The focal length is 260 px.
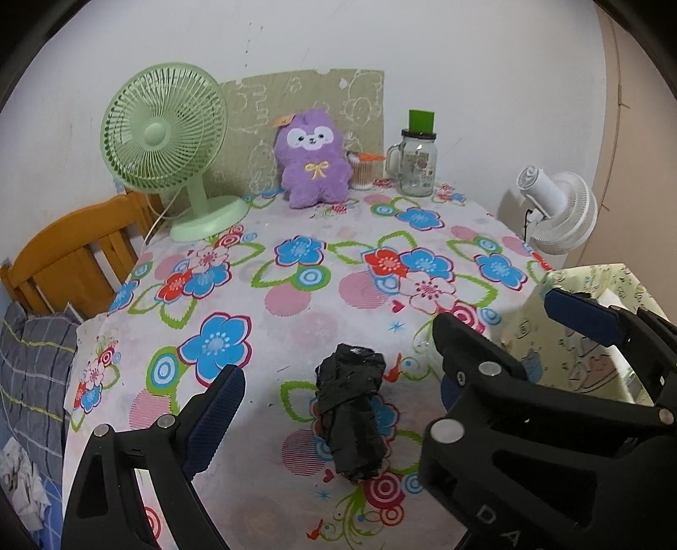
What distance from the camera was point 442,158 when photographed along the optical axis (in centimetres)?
59.3

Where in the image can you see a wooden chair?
[72,258]

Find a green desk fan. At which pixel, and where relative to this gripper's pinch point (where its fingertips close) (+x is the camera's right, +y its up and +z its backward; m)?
(169, 140), offset (-0.241, 0.254, -0.128)

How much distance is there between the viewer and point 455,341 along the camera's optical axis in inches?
3.52

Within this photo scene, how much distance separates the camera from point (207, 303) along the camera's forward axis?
290mm

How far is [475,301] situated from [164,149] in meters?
0.461

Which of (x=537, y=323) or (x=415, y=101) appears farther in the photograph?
(x=415, y=101)

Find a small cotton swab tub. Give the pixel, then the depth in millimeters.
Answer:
(362, 169), 505 millimeters

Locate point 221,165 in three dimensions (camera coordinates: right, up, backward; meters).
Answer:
(-0.274, 0.297, -0.495)

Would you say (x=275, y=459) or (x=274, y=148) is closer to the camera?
(x=275, y=459)

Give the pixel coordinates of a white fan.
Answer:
(559, 207)

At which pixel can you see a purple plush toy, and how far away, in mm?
(313, 159), 432 mm

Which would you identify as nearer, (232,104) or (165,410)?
(165,410)

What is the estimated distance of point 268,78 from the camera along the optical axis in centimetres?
39.2

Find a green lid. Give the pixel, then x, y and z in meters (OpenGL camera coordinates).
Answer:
(422, 122), at (0.156, 0.335, -0.405)

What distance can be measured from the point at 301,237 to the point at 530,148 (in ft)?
2.701

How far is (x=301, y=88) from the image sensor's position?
424mm

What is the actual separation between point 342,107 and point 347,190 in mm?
218

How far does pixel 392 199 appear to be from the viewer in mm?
496

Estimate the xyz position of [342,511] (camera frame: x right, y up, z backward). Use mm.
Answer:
(1, -148, -133)

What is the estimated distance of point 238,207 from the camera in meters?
0.462

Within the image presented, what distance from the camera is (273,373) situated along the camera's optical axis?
22.0 centimetres

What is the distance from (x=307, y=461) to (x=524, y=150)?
0.964 m
